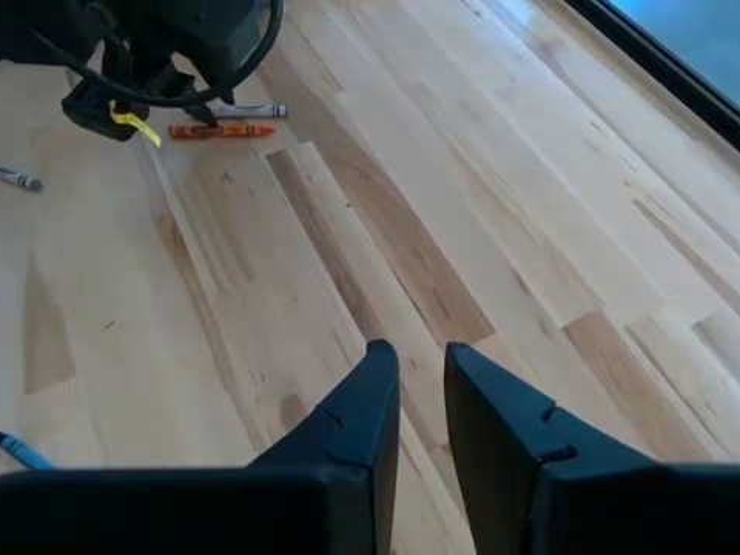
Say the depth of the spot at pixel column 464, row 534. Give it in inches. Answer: roughly 11.5 inches
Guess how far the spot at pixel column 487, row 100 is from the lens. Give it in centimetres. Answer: roughly 48.6 centimetres
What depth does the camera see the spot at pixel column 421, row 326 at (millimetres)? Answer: roughly 360 millimetres
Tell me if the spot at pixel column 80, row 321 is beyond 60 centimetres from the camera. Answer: no
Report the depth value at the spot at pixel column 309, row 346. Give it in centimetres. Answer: roughly 34.8 centimetres
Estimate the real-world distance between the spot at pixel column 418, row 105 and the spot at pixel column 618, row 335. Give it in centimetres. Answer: roughly 27.3 centimetres
